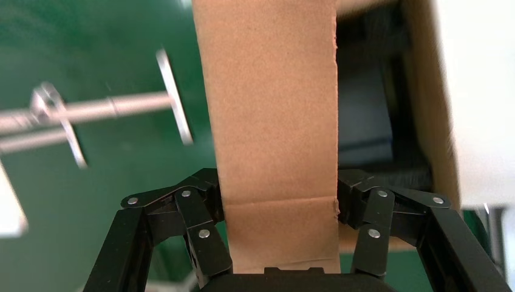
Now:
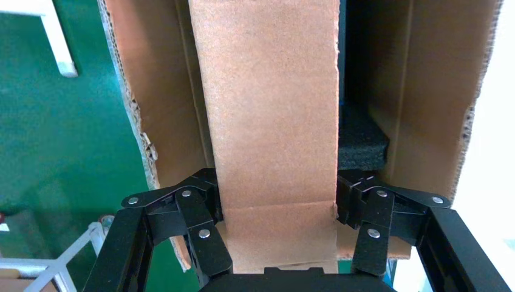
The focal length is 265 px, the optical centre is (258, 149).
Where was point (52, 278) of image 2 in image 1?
out of view
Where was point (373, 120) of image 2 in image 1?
[418, 151]
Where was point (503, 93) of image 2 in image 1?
out of view
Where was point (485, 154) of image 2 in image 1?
out of view
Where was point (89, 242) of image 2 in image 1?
hidden
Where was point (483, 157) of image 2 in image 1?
out of view
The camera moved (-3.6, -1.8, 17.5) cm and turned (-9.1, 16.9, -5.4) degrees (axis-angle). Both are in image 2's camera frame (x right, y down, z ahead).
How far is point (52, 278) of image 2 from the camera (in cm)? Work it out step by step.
Match in image 1: out of view, so can't triangulate
Depth by eye ≈ 102.8 cm
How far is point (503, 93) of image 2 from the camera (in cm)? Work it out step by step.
Match in image 1: out of view, so can't triangulate
Depth by eye ≈ 40.1 cm
